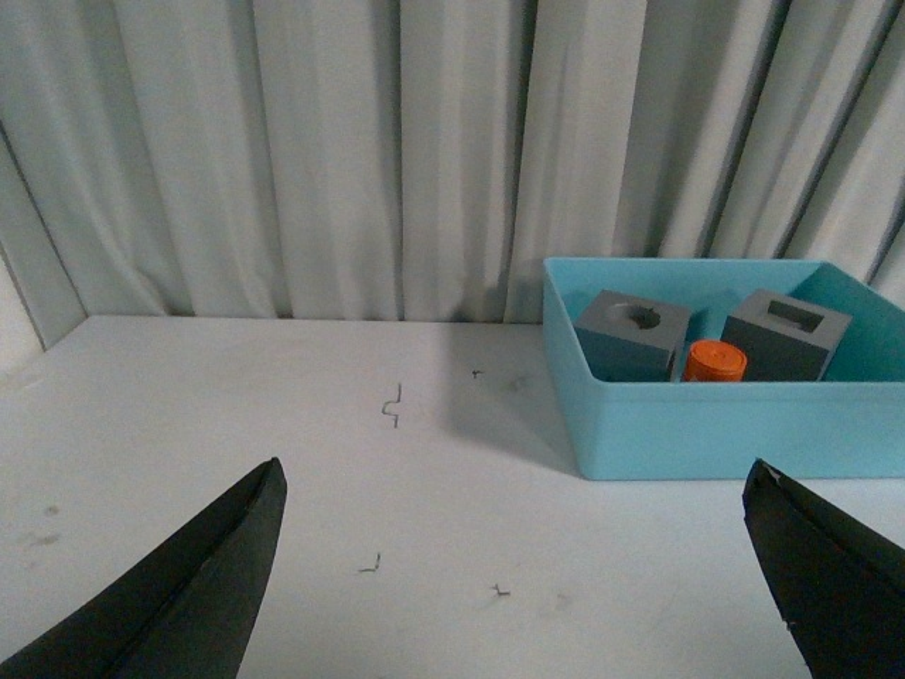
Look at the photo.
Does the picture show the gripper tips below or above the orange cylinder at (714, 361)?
Below
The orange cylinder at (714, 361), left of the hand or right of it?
right
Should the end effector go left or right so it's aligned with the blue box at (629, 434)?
right
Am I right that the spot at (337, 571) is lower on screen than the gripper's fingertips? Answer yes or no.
Yes
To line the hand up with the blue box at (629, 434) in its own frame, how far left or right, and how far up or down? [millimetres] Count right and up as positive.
(126, -201)
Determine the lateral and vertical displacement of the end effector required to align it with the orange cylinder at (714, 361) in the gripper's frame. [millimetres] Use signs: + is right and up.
(210, -174)
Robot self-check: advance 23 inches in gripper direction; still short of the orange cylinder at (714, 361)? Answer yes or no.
No
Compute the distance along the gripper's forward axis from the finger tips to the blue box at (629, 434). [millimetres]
259
